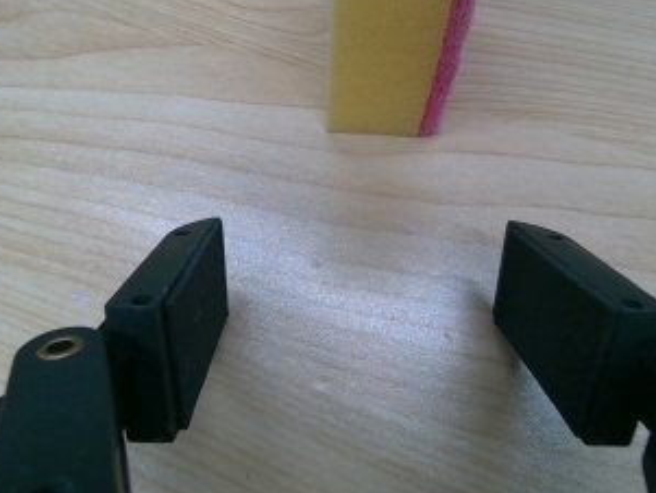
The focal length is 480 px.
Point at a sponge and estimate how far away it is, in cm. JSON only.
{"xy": [404, 14], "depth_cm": 9.9}
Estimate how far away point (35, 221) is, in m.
0.119
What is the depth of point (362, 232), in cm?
11.9
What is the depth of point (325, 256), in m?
0.115
